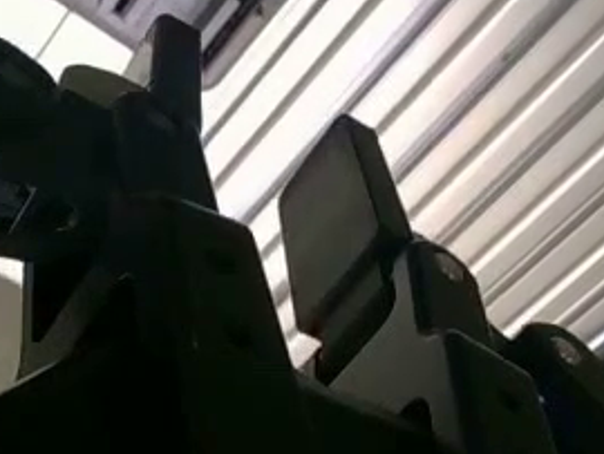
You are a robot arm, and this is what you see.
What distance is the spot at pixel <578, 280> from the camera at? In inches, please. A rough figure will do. ~17 in.
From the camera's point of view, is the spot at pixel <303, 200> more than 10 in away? Nope.
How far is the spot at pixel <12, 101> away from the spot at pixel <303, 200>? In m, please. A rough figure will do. ~0.06 m.
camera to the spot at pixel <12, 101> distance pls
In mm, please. ~101 mm.
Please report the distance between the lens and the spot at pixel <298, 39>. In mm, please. ~347 mm.
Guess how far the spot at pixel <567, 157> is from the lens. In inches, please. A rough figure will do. ~15 in.
